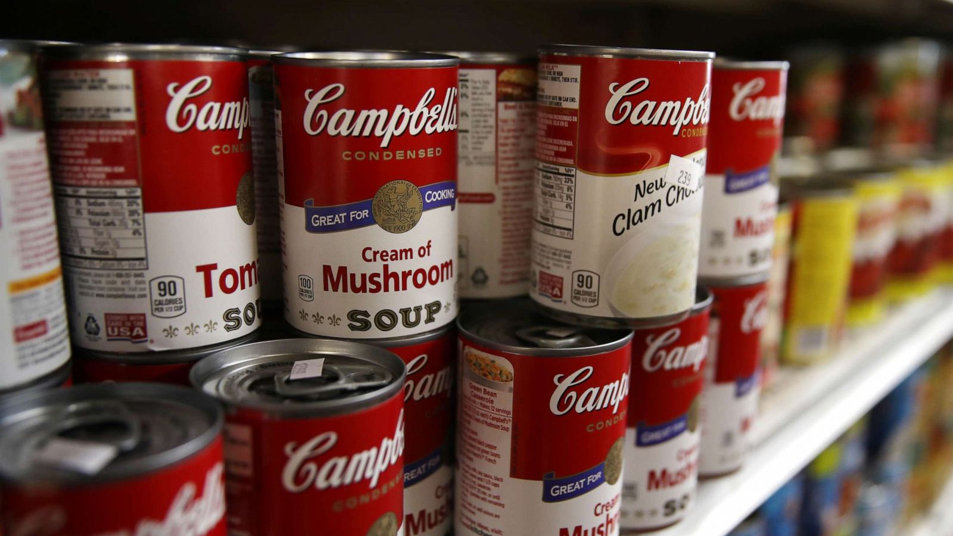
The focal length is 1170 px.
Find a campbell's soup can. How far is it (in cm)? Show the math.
Position in the image: (155, 196)
Endpoints: (137, 47), (171, 347)
Span in the image = √((171 - 137)² + (347 - 47)²) = 302 px
True span ≈ 9.4 cm
Distance from the camera = focal length × true span / span in the image = 1170 × 9.4 / 302 = 36.4 cm
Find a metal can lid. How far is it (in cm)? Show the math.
Position in the image: (300, 396)
Endpoints: (190, 377), (405, 375)
Span in the image = √((405 - 190)² + (377 - 375)²) = 215 px
True span ≈ 6.8 cm
Distance from the camera = focal length × true span / span in the image = 1170 × 6.8 / 215 = 37.0 cm
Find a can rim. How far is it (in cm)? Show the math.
Position in the image: (288, 352)
Endpoints: (189, 373), (406, 375)
Span in the image = √((406 - 189)² + (375 - 373)²) = 217 px
True span ≈ 7.0 cm
Distance from the camera = focal length × true span / span in the image = 1170 × 7.0 / 217 = 37.7 cm
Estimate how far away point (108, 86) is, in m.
0.351
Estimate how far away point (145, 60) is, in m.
0.352
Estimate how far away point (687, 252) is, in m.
0.415
